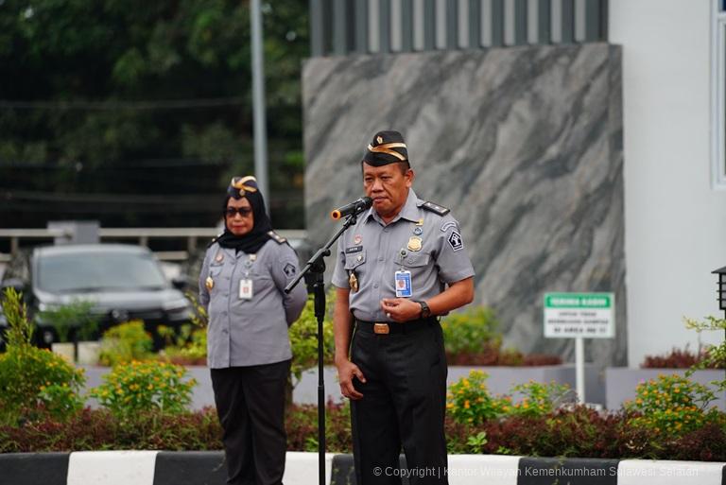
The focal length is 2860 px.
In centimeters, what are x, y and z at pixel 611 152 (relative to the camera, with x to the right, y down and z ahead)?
(226, -82, 2604)

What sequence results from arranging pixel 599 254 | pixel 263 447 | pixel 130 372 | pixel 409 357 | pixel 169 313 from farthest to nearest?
1. pixel 169 313
2. pixel 599 254
3. pixel 130 372
4. pixel 263 447
5. pixel 409 357

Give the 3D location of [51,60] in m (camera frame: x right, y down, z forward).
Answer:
(-8.22, -4.79, 75.51)

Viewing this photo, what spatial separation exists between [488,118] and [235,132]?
150 feet

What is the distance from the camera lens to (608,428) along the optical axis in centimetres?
1644

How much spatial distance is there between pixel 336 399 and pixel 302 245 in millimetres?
14546

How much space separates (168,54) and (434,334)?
176 ft

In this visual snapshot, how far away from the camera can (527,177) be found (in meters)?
27.0

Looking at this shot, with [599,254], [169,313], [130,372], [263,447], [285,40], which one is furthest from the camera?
[285,40]

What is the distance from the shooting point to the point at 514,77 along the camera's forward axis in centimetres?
2714

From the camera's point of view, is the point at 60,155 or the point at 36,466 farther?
the point at 60,155

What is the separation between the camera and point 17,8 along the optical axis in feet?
239

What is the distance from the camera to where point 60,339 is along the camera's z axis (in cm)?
2965

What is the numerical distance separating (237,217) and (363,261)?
2.66 metres

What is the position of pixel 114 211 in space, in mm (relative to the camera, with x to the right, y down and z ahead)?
(-6625, -833, 76372)

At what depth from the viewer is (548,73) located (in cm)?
2680

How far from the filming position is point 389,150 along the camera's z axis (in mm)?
13310

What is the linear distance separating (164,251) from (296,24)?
1078cm

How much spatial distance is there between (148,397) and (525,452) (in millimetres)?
3400

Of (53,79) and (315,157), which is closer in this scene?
(315,157)

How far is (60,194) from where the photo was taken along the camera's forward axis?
243ft

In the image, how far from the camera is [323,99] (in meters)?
28.9

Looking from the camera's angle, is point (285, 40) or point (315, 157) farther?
point (285, 40)
